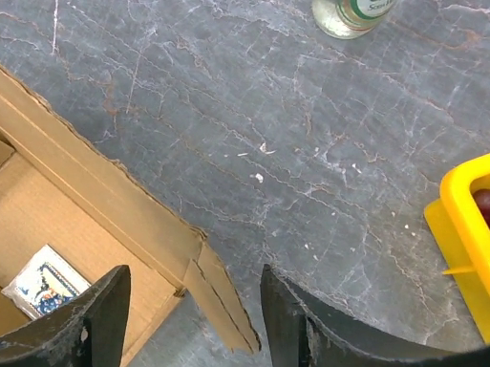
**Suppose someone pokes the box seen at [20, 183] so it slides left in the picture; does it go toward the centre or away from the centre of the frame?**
Away from the centre.

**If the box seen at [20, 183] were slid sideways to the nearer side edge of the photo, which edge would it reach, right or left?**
Left.

